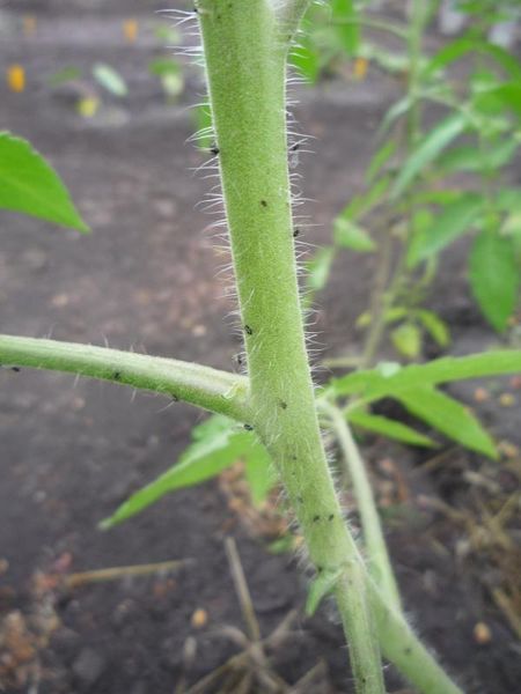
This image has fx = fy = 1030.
Q1. What would a ruler say the dry brown stick at 122,573 is, lengthwise, in centimeters?
A1. 8.5 cm

Q2. open gripper how much for the dry brown stick at 122,573, in centimeters?
A2. 0.7 cm

